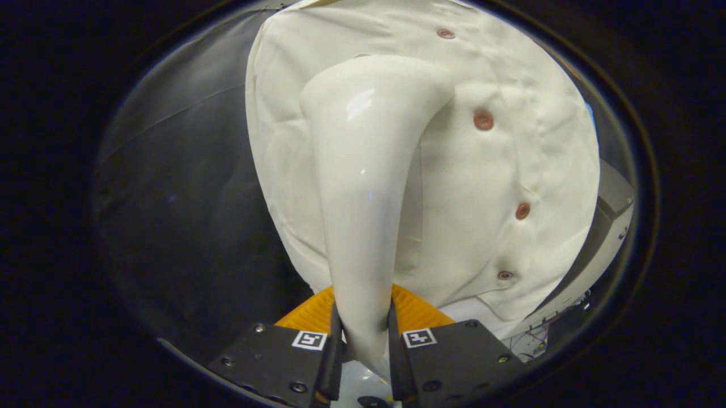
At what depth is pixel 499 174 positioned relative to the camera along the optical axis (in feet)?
0.39

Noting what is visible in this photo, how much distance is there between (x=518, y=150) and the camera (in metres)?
0.11

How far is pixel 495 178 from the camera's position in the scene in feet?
0.40

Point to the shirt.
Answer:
(532, 169)

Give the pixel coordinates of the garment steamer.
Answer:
(368, 169)
